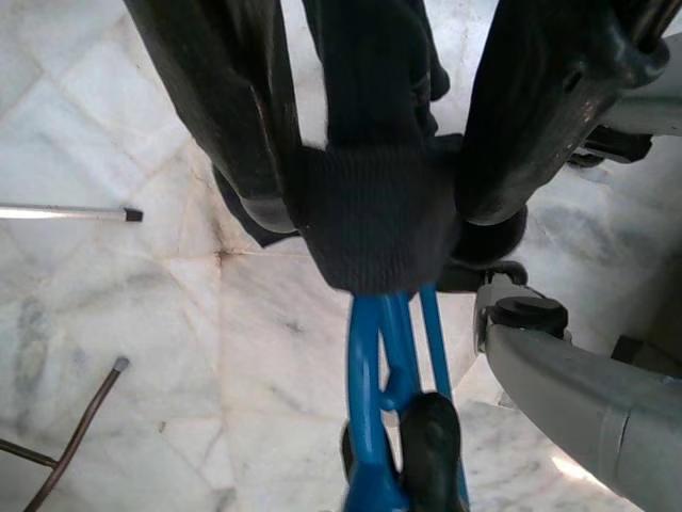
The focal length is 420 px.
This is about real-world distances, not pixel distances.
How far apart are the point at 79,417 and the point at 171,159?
65.9 cm

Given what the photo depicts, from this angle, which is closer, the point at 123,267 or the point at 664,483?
the point at 664,483

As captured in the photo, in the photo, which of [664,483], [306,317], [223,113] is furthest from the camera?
[306,317]

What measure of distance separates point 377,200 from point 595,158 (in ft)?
2.578

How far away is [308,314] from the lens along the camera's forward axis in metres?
0.891

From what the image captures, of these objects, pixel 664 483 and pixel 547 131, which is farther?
pixel 664 483

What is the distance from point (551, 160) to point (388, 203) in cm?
3.3

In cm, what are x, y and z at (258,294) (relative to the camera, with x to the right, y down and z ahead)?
(-17.6, 6.6, 89.1)

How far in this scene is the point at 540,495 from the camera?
36.54 inches

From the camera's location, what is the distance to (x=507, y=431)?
899 mm

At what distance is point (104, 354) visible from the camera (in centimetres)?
95.8

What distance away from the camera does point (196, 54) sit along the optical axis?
5.6 cm

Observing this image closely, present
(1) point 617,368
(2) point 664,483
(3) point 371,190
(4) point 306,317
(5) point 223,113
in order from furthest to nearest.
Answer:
(4) point 306,317 → (1) point 617,368 → (2) point 664,483 → (3) point 371,190 → (5) point 223,113

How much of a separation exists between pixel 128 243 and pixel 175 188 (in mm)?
163

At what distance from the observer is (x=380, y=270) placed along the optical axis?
95 millimetres

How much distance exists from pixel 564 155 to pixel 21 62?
1.088m

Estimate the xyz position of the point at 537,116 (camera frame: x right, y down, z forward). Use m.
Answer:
(0.030, -0.022, 0.065)

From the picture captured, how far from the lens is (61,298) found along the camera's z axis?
3.076 feet

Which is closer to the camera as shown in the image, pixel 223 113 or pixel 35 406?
pixel 223 113

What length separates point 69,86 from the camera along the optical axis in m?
0.836

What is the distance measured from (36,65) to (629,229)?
1184mm

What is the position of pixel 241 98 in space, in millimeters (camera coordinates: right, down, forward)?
(-15, -24, 61)

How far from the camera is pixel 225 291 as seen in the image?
2.940 ft
